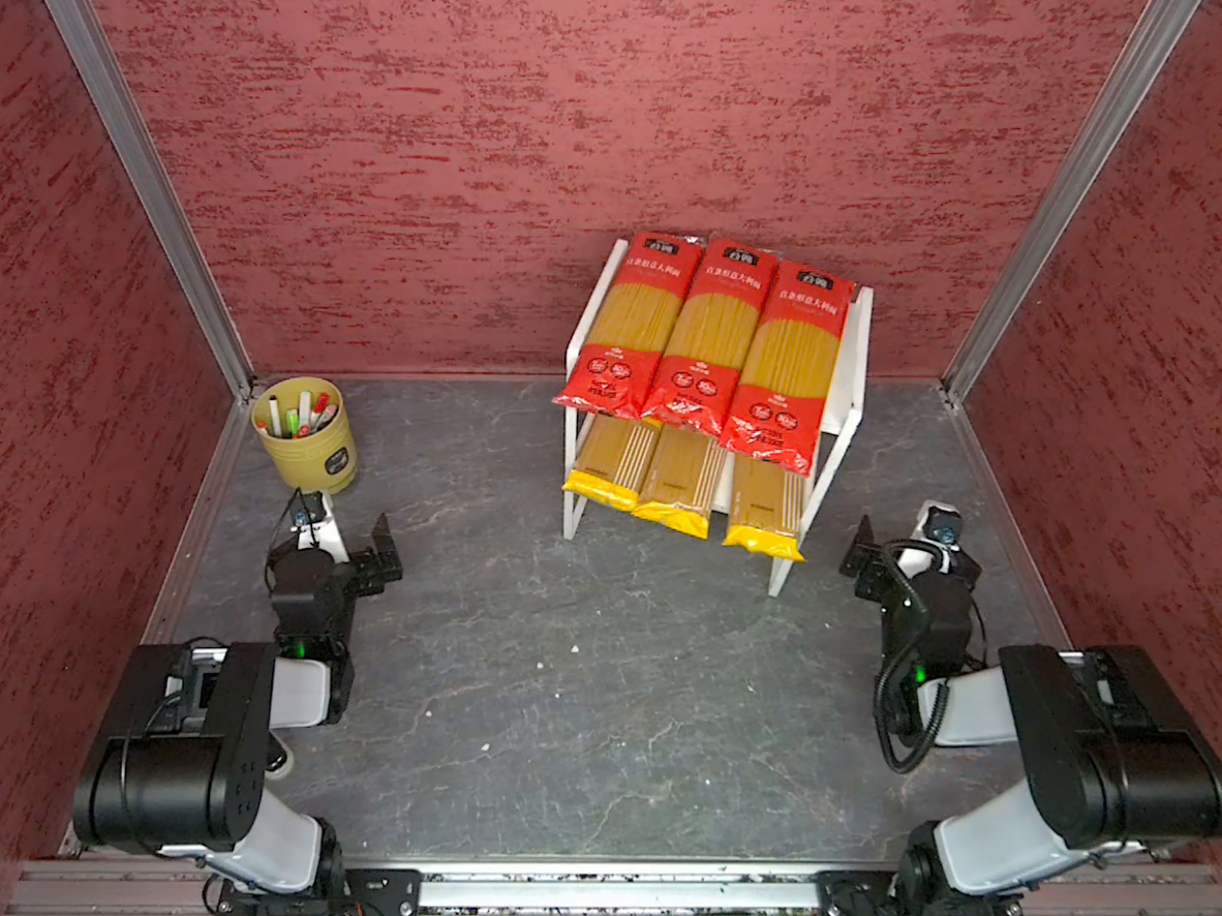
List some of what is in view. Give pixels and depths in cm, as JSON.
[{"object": "yellow pen holder cup", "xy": [303, 426], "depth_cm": 102.8}]
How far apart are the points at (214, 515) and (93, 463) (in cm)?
21.3
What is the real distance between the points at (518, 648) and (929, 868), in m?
0.487
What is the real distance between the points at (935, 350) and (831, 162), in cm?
42.9
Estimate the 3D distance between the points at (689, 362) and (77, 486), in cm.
70.0
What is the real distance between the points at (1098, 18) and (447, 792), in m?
1.130
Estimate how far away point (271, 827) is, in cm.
57.9
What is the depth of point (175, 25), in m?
0.847
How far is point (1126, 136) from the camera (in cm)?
90.8
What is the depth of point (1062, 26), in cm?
84.8
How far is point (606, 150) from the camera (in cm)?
94.8
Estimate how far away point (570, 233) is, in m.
1.045
